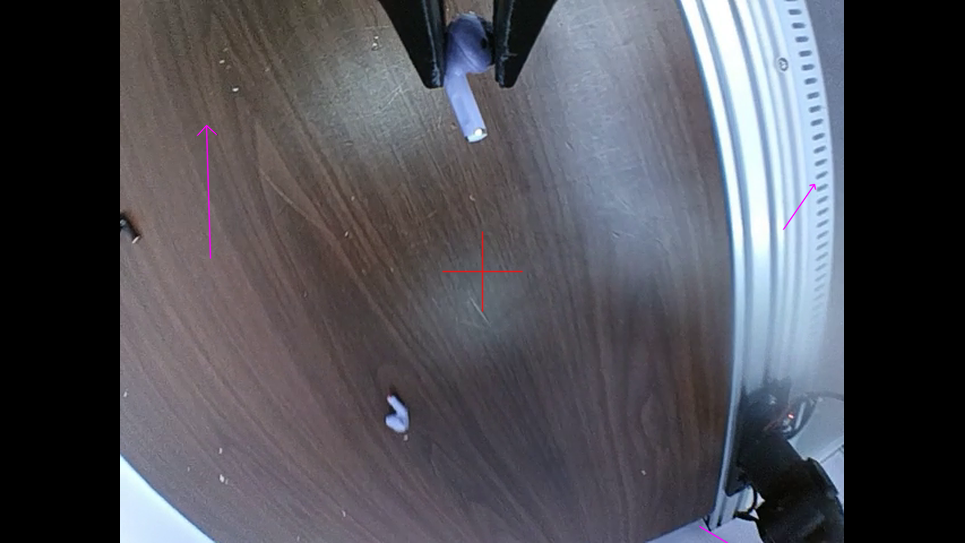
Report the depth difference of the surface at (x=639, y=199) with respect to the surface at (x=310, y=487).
-9.0 cm
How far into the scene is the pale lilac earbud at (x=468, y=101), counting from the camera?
9.1 cm
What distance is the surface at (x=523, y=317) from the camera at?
25.1 cm
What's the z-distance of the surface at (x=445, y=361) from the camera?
26.1 cm
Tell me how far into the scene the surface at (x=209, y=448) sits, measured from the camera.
29.3 cm
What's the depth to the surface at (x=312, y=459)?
29.8 cm
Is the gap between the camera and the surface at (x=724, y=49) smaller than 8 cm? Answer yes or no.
No
